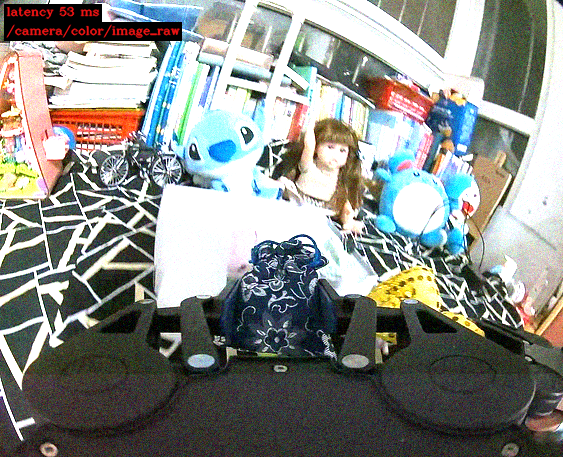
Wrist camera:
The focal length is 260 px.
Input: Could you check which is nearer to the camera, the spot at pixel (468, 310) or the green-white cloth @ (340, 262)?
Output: the green-white cloth @ (340, 262)
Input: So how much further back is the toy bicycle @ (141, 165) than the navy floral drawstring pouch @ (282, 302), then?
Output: 31.9cm
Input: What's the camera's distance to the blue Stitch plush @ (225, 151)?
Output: 42.2cm
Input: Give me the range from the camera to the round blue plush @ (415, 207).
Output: 58.9cm
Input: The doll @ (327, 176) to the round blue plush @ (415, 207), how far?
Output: 24.2cm
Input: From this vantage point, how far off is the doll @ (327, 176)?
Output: 56.3cm
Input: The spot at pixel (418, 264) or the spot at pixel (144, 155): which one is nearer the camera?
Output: the spot at pixel (144, 155)
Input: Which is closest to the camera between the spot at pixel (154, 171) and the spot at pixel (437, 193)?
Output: the spot at pixel (154, 171)
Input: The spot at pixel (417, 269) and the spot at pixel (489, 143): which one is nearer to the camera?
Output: the spot at pixel (417, 269)
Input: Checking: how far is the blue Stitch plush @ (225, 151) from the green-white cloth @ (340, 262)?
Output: 25.6cm
